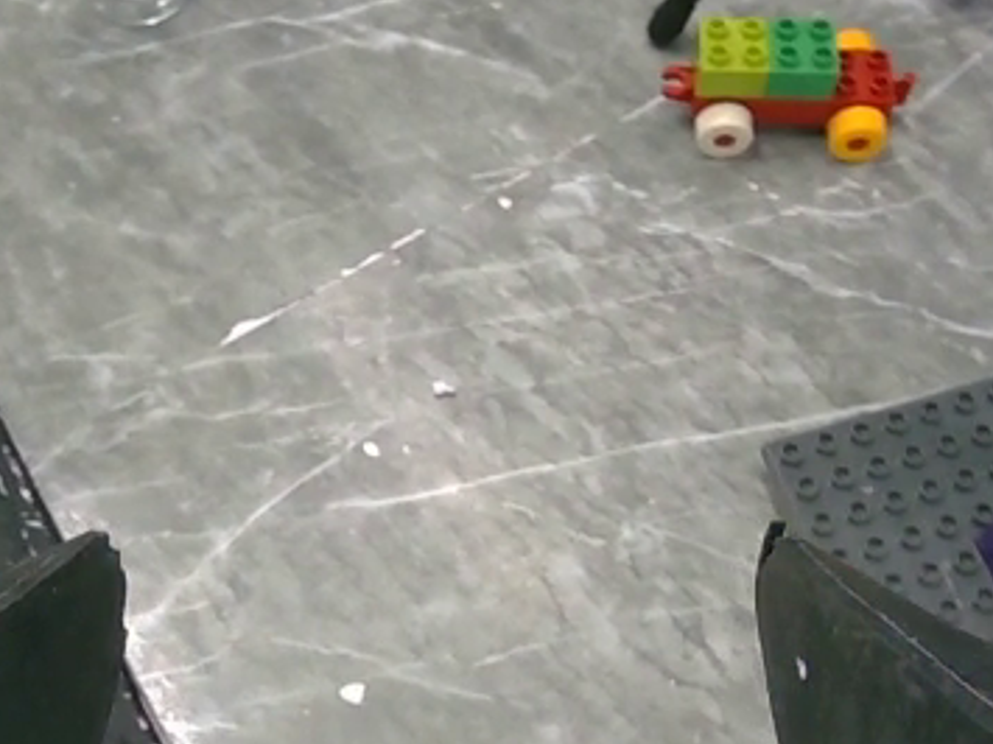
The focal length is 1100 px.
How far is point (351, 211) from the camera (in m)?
0.539
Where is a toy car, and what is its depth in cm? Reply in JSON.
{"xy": [776, 74], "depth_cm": 50.7}
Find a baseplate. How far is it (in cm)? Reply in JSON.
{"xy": [893, 488], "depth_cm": 45.2}
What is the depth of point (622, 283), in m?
0.517
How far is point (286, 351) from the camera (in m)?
0.509
